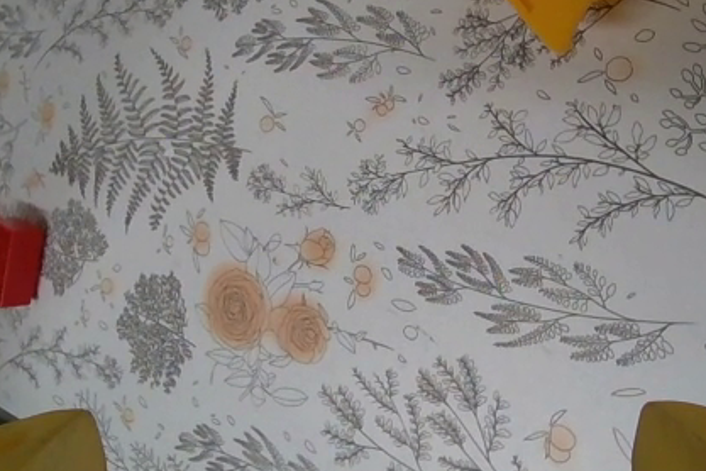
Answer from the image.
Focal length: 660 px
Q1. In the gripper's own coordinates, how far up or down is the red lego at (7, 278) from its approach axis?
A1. Shift 14.4 cm down.

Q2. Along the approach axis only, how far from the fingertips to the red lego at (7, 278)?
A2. The red lego at (7, 278): 26.2 cm.

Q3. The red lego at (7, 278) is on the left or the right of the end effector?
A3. Left, no doubt.

